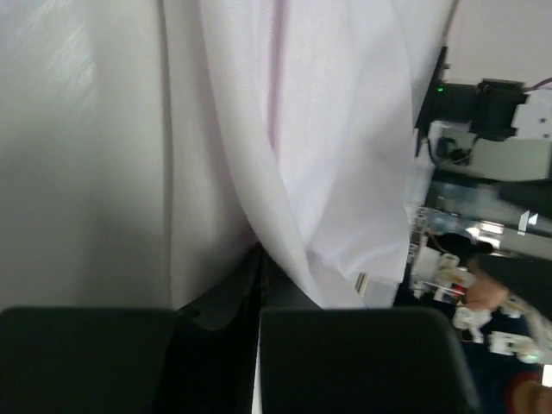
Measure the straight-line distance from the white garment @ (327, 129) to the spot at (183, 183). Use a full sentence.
The white garment @ (327, 129) and the spot at (183, 183) are 0.109 metres apart.
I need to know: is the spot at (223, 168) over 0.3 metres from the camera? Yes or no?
no
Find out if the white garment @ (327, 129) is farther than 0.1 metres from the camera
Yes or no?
yes
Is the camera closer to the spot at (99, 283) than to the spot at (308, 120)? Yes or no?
yes
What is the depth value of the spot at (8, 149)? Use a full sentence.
The scene depth at the spot at (8, 149) is 0.062 metres.
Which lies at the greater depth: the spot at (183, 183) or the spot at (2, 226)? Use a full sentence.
From the camera's viewpoint, the farther of the spot at (183, 183) and the spot at (2, 226) is the spot at (183, 183).
